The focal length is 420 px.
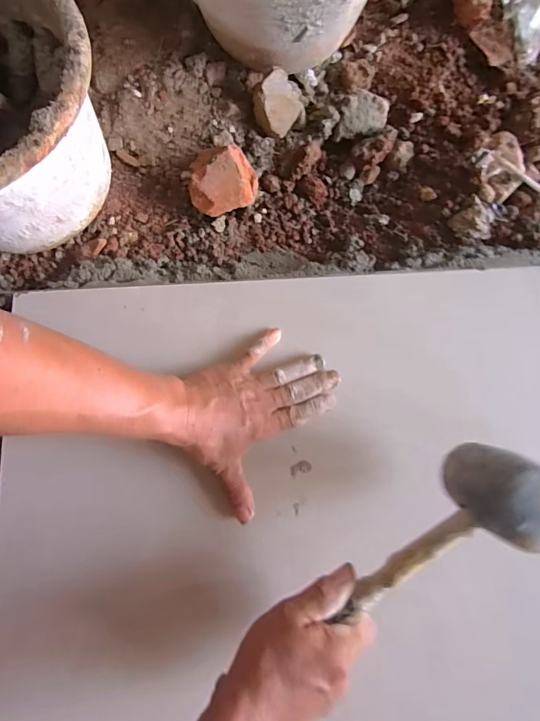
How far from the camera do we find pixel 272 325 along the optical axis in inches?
17.27

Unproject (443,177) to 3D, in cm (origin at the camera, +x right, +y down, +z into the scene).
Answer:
(20.8, -22.2, 49.0)

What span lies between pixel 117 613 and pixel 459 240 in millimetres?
515

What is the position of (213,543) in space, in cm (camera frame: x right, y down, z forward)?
(-5.5, 16.9, 43.0)

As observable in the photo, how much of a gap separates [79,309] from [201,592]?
0.294 metres

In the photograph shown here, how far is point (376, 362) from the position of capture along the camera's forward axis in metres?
0.434

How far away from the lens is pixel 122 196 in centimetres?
50.0

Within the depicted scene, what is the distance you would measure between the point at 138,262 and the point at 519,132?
19.03 inches

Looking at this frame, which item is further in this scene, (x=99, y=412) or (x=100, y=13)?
(x=100, y=13)

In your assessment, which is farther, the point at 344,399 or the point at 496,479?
the point at 344,399

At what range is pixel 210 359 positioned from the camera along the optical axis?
1.388 ft

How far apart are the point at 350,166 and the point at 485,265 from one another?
0.656ft

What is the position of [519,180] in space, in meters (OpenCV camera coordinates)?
(0.286, -0.208, 0.469)

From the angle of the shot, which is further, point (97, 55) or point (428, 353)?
point (97, 55)

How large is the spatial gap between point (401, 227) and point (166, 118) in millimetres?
320

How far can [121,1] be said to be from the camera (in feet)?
1.517

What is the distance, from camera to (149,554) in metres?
0.432

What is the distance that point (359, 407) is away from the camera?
43.2 cm

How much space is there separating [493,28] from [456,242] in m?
0.306

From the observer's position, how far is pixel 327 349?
0.435 m

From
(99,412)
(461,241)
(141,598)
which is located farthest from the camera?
(461,241)

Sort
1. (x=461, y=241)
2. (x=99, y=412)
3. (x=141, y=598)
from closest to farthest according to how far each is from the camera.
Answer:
1. (x=99, y=412)
2. (x=141, y=598)
3. (x=461, y=241)

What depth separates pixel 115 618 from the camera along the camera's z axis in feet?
1.374
